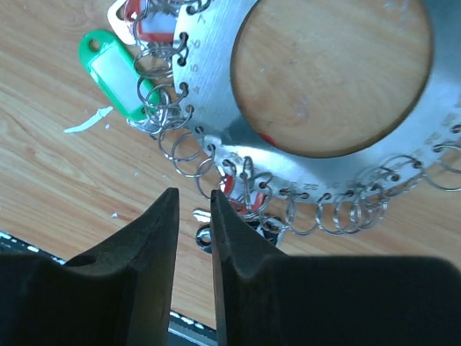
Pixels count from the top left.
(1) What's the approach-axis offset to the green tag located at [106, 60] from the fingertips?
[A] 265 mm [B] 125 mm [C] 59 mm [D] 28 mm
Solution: C
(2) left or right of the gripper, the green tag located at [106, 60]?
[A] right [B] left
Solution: B
